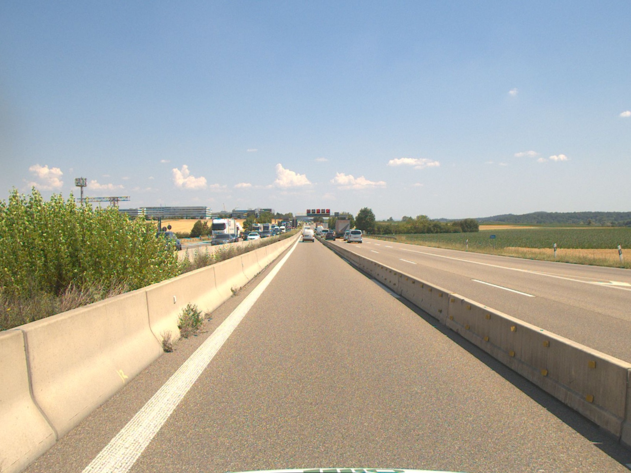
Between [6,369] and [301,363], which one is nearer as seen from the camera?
[6,369]

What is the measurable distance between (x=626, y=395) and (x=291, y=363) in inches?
151

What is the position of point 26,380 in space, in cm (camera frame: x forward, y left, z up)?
(455, 206, -98)

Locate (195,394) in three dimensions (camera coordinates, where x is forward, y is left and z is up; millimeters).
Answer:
(6163, 1159, -1456)

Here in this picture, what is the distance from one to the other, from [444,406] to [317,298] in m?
9.93

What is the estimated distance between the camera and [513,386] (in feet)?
21.5

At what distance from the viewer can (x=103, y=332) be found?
626 centimetres

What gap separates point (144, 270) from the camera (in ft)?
31.8

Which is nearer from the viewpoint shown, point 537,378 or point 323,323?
point 537,378

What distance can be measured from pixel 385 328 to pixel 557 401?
4.63 metres

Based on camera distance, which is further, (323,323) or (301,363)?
(323,323)

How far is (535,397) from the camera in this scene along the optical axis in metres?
6.14

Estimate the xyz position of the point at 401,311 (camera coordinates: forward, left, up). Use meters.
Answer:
(12.86, -1.73, -1.44)

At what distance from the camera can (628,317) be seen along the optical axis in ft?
40.5

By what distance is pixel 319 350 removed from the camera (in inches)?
331

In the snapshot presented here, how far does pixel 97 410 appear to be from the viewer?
539 cm

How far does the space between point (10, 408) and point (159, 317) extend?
4365 millimetres

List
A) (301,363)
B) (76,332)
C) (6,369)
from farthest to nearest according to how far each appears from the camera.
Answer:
1. (301,363)
2. (76,332)
3. (6,369)

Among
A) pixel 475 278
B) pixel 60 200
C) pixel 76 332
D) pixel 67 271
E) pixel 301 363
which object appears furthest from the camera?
pixel 475 278

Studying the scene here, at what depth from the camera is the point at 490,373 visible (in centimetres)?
721

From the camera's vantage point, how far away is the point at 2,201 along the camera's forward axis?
9355 millimetres

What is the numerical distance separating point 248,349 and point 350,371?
1.79m

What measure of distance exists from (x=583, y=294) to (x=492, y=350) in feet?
33.9
